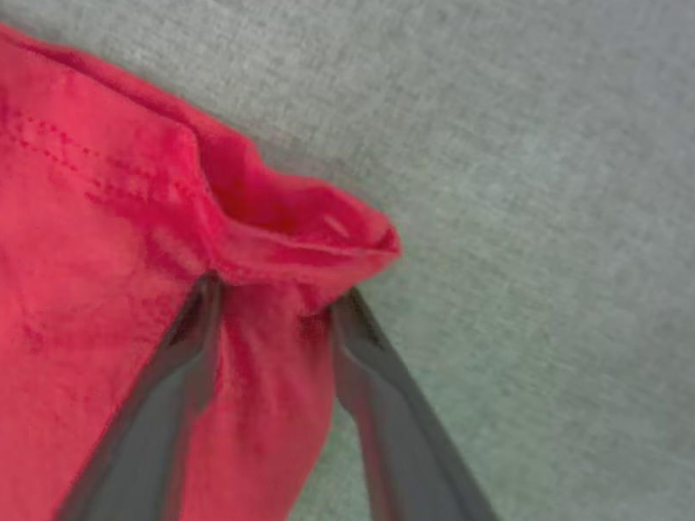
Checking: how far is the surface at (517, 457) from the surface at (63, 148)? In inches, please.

approx 4.9 inches

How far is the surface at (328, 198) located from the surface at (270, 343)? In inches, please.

roughly 1.5 inches

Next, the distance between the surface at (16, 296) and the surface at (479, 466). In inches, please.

Around 4.6 inches.

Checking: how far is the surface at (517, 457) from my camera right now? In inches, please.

Approximately 4.0 inches.

